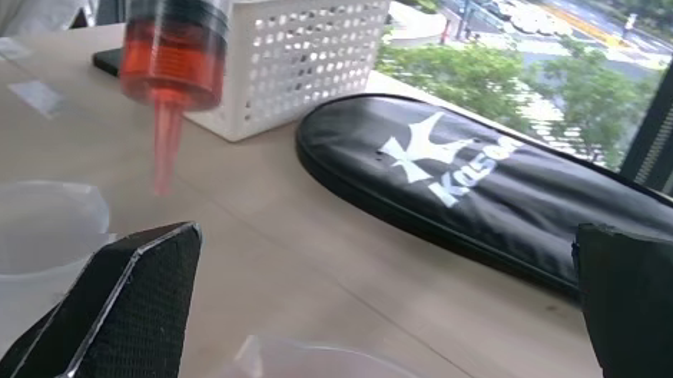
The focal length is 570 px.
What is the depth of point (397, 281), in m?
0.383
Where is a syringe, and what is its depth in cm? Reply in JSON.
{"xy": [173, 56], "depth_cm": 20.9}
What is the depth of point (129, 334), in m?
0.071
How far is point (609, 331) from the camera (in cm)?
8.7
